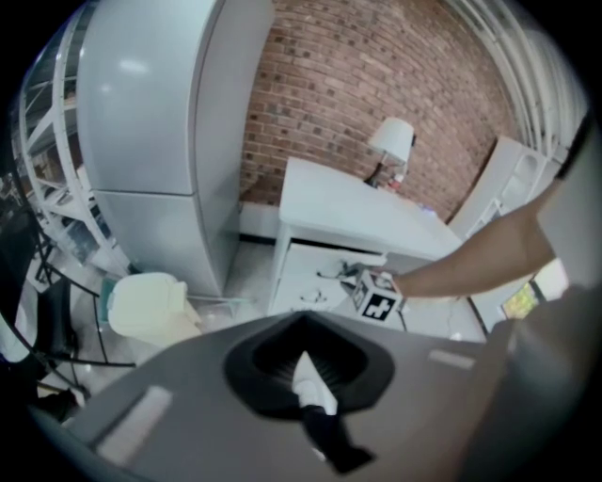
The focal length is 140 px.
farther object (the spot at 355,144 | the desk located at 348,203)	The spot at 355,144
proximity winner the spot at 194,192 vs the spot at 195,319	The spot at 194,192
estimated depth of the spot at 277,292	51.4 cm
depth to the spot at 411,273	24.6 cm
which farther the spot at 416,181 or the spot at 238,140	The spot at 416,181
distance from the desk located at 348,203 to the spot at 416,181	98.7 cm
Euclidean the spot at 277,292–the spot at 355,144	90.8 cm
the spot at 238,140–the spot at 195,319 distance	93.0 cm
